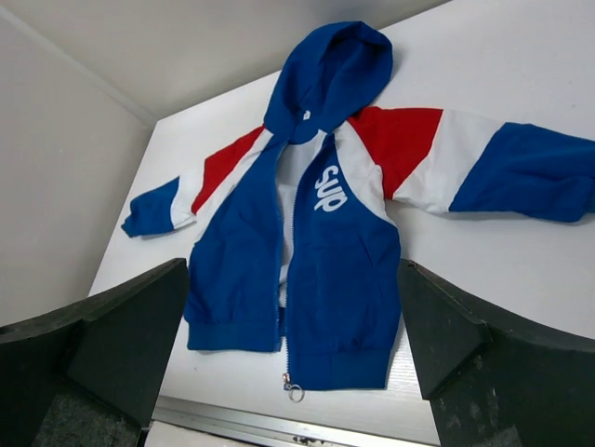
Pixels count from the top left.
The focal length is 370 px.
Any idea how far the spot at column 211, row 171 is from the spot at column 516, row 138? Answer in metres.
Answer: I get 0.566 metres.
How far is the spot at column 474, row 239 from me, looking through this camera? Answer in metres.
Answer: Roughly 0.438 metres from the viewpoint.
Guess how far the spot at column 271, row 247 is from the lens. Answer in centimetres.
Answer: Estimated at 58.4 centimetres.
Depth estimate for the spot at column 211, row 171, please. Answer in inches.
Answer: Approximately 30.5 inches.
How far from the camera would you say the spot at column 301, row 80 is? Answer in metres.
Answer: It's 0.715 metres away.
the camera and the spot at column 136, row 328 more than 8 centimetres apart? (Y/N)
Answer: Y
